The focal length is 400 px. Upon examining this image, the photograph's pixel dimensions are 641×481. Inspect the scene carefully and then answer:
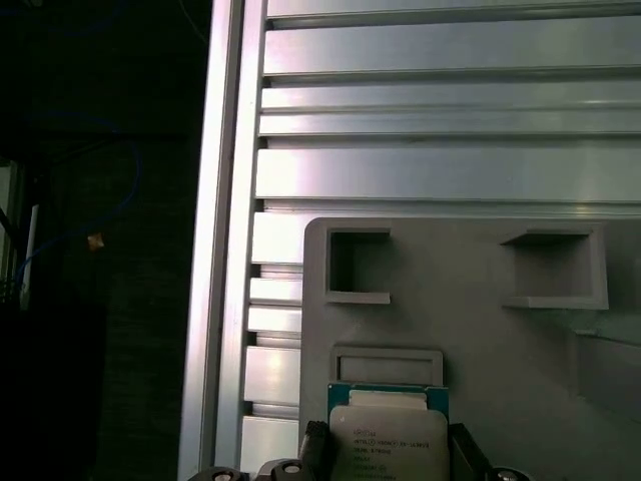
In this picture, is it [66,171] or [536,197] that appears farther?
[66,171]

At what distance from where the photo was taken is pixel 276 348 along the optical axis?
0.752 ft

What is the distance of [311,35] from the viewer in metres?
0.248

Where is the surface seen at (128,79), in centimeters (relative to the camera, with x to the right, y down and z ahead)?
(-56.6, -48.7, 115.4)

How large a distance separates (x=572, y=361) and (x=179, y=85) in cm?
119.4

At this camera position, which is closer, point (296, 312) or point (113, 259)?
point (296, 312)

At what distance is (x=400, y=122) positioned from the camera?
236 millimetres

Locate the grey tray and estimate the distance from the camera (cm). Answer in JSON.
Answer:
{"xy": [561, 381], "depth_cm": 20.3}

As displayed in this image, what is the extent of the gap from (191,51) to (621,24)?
1.158 m

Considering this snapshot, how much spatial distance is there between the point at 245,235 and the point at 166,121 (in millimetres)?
1028

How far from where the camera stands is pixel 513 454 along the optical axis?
20.2cm

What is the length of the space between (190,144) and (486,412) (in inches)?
42.10

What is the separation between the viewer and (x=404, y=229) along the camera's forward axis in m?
0.222

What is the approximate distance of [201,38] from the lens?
45.06 inches

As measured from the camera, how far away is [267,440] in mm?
224

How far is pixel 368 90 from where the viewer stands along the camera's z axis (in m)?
0.240

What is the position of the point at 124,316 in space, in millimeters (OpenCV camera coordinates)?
(-530, 191, 1062)

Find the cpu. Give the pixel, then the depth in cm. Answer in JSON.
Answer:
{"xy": [390, 434], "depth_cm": 12.4}

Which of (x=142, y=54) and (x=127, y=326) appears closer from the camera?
(x=127, y=326)
